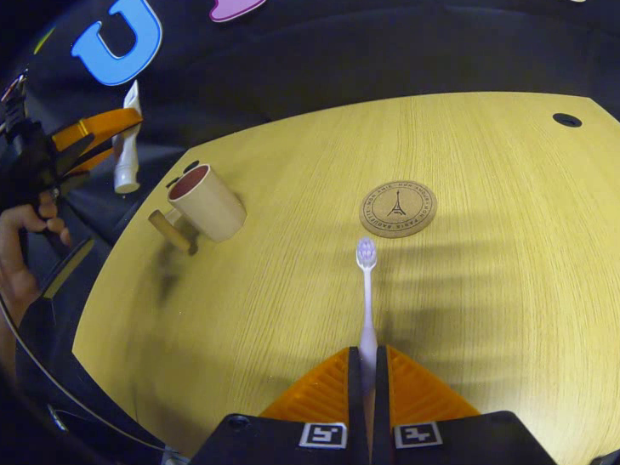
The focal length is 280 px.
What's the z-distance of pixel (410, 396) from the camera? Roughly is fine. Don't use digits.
Eight centimetres.

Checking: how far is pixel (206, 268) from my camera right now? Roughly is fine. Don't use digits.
Thirty-eight centimetres.

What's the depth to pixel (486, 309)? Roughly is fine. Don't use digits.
Nineteen centimetres.

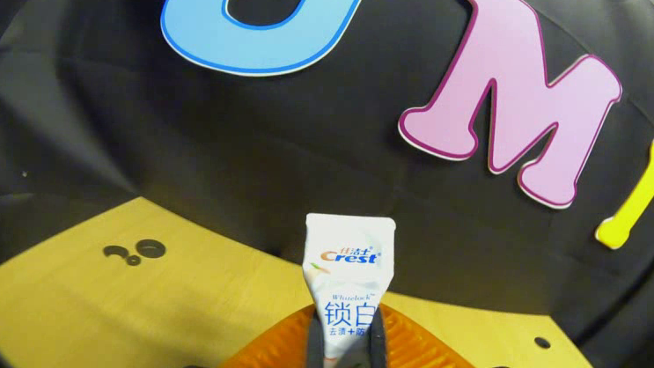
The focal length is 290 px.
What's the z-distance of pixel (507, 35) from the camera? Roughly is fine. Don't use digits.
Twenty-seven centimetres.

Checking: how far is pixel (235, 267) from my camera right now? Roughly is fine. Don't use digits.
Forty-five centimetres.

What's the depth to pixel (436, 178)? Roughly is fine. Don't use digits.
Thirty-seven centimetres.

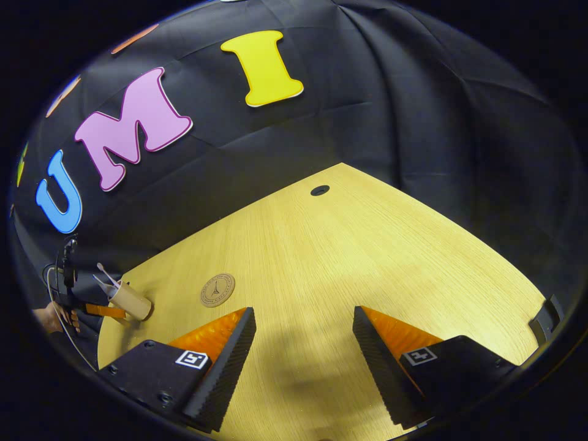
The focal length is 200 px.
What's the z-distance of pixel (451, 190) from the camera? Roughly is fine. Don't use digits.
Forty-nine centimetres.

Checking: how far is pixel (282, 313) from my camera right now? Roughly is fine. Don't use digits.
Twenty-five centimetres.

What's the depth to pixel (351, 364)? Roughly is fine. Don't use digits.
Fifteen centimetres.

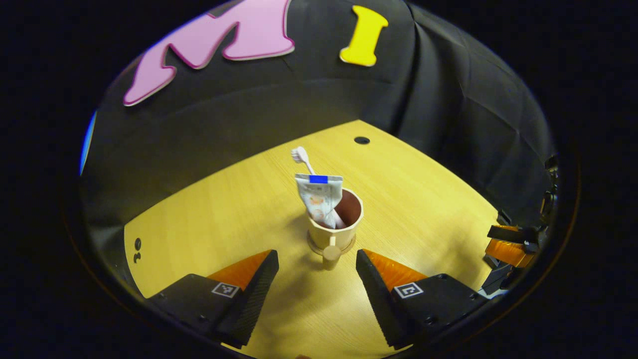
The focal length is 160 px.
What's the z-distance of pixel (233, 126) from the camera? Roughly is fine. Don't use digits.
Thirty-one centimetres.

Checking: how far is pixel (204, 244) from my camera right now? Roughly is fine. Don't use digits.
Twenty-five centimetres.

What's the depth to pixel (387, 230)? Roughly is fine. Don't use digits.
Twenty-seven centimetres.

